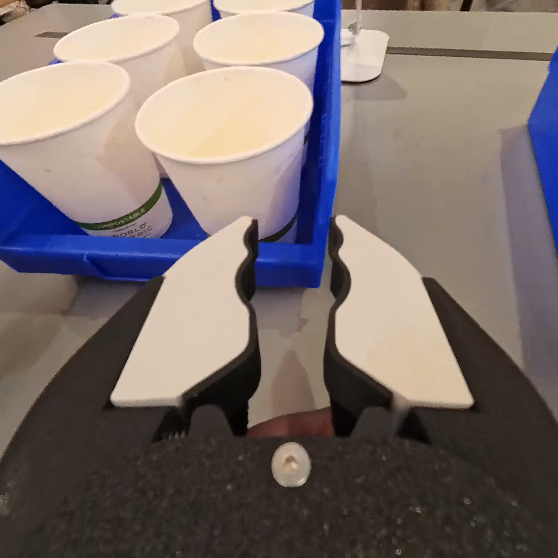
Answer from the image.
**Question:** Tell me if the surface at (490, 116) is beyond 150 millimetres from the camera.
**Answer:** yes

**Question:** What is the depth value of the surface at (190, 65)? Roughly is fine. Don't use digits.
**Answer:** two hundred fifty-eight millimetres

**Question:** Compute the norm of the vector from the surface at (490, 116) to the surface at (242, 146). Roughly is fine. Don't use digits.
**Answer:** two hundred ninety millimetres

